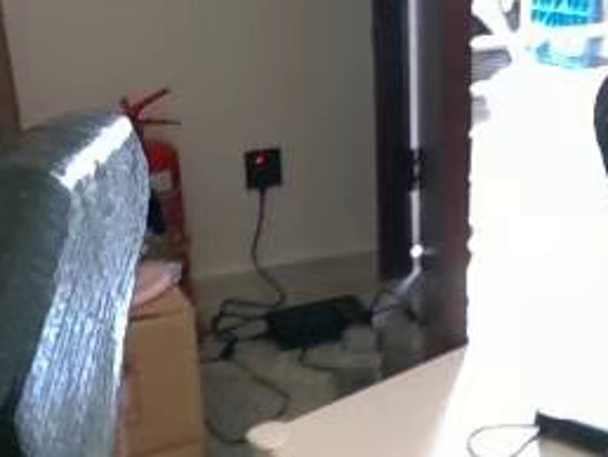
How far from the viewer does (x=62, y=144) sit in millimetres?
80

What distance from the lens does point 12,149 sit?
7.8 cm

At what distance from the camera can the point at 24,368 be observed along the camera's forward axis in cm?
6.0

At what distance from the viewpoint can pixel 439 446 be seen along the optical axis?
0.952 meters

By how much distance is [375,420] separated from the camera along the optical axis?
999 millimetres

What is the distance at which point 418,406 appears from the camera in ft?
3.355

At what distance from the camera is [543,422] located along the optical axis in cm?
96.0
